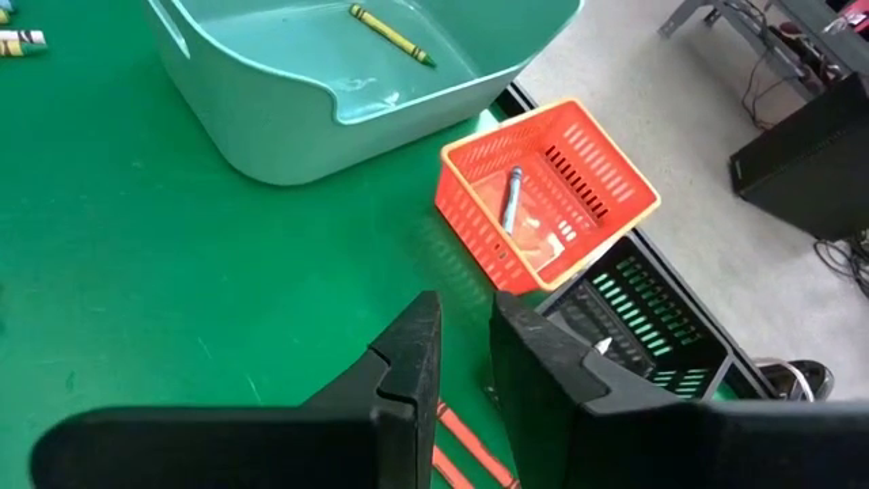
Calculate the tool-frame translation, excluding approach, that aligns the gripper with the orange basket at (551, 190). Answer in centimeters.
Move 9.2 centimeters right and 3.9 centimeters down.

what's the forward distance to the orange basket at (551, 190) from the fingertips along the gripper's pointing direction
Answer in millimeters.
Around 277 millimeters forward.

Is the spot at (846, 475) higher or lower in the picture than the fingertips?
In the picture, the spot at (846, 475) appears lower than the fingertips.

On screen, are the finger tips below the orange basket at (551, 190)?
Yes.

